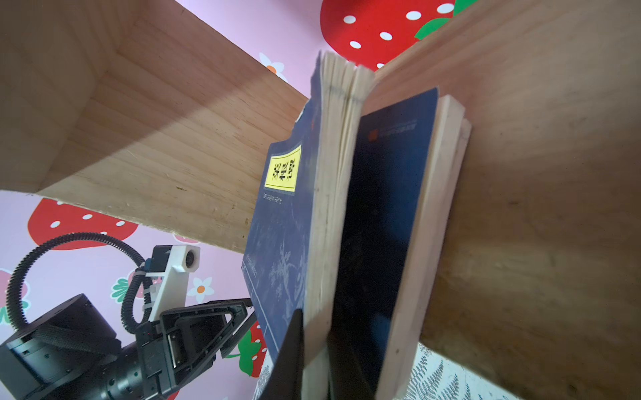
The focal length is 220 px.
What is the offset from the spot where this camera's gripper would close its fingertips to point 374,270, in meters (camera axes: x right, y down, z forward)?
(0.026, -0.019, 0.009)

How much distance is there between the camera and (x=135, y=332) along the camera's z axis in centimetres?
21.1

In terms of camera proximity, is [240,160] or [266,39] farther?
[266,39]

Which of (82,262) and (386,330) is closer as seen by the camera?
(386,330)

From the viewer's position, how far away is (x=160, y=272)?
24.8 cm

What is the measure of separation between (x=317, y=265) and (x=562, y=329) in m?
0.081

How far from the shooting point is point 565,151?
86 millimetres

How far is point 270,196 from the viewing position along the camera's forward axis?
189 mm

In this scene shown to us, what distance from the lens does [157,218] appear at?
7.96 inches

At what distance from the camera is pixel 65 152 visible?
170 mm

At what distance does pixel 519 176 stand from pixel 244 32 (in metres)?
0.390

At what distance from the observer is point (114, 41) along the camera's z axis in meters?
0.184

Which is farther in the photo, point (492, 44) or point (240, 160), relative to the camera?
point (240, 160)

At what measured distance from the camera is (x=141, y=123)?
199mm

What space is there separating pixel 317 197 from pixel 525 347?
0.086 metres

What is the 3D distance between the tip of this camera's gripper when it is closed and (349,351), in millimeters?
27

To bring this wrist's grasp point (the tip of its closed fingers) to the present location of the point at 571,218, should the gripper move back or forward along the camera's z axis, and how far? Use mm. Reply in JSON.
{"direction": "back", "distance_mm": 17}

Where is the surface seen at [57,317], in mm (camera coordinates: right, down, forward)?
(-229, 100, 198)

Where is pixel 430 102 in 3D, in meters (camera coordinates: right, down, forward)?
(0.049, -0.037, 0.096)

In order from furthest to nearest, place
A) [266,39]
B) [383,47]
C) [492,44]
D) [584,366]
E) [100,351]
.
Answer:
[266,39] > [383,47] > [100,351] > [492,44] > [584,366]

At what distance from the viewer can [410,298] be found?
0.092 meters

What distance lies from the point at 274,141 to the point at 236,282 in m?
0.499

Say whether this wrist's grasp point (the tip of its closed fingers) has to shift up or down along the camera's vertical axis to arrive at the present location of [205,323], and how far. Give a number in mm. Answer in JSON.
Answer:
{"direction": "down", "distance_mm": 69}

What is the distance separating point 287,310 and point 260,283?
0.063 meters

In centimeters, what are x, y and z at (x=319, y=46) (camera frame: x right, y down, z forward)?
(0.4, -20.2, 32.5)

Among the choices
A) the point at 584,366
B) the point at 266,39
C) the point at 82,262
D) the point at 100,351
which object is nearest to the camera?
the point at 584,366
